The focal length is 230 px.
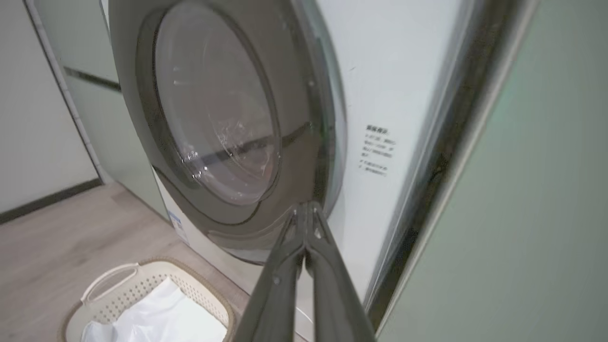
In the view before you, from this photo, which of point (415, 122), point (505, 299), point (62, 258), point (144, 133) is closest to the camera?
point (415, 122)

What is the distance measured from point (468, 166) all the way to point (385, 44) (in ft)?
0.411

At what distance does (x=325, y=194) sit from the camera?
0.256 m

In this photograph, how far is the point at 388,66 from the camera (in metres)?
0.192

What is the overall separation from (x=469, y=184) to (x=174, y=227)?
2.558 ft

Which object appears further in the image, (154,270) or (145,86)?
(154,270)

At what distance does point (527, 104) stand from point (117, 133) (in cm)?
88.0

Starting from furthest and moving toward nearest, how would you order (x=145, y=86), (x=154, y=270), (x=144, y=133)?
(x=154, y=270) > (x=144, y=133) > (x=145, y=86)

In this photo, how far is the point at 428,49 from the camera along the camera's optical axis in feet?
0.566

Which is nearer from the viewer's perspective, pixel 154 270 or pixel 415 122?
pixel 415 122

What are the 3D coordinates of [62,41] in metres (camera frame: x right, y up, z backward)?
(-0.709, 0.383, -0.636)

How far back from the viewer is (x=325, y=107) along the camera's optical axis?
0.711 ft

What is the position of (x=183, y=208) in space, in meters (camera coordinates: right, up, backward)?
(-0.270, -0.085, -0.516)

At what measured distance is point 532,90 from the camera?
0.155m

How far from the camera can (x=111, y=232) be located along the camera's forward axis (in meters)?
0.807

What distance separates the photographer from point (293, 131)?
0.804 feet

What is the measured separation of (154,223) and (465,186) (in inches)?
38.42

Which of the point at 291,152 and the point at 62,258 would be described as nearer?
the point at 291,152

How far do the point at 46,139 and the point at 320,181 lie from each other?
1.213 m

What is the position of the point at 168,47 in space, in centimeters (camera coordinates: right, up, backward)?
(-22.2, 20.3, -37.2)

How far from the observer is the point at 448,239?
235 mm

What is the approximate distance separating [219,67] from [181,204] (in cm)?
32.4

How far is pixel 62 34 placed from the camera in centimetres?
61.7
